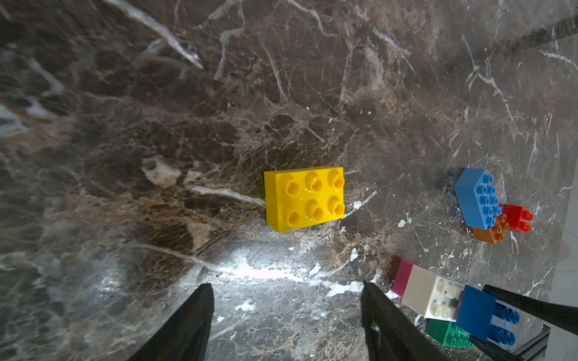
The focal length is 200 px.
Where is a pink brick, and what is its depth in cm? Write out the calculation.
Pixel: (402, 278)
Edge pixels: (396, 294), (407, 260)
Size in pixels = √((407 - 396)² + (294 - 260)²) = 36 px
Physical size ≈ 3.2 cm
Depth = focal length · physical size / size in pixels = 200 · 3.2 / 36 = 17.8 cm
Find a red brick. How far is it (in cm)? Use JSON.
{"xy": [518, 219], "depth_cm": 28.5}
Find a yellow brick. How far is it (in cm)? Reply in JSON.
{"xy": [305, 198], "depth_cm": 11.8}
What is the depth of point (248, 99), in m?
0.118
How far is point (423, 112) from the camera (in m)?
0.193
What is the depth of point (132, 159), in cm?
9.6
